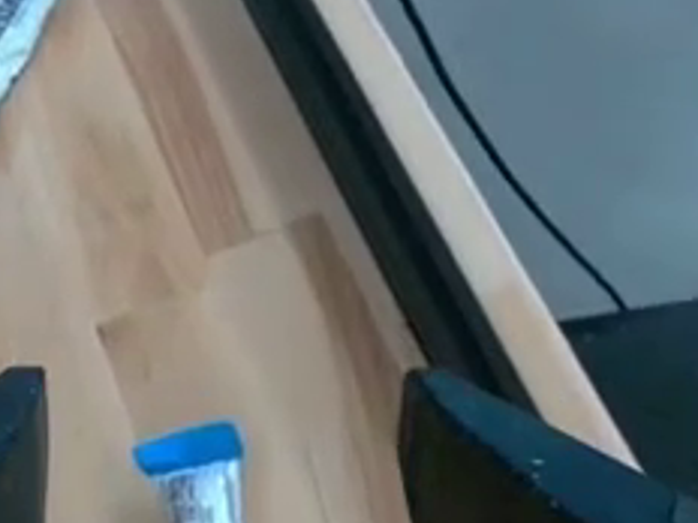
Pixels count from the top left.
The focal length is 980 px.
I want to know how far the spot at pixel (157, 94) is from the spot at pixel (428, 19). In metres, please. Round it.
Approx. 1.05 m
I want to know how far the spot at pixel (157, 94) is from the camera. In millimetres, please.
Approx. 366 mm
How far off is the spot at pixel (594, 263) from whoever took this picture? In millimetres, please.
Approx. 1227 mm
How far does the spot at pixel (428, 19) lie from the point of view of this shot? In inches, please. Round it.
Approx. 54 in
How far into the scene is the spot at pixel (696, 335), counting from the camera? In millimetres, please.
Approx. 694 mm
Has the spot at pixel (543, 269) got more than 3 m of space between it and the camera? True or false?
False
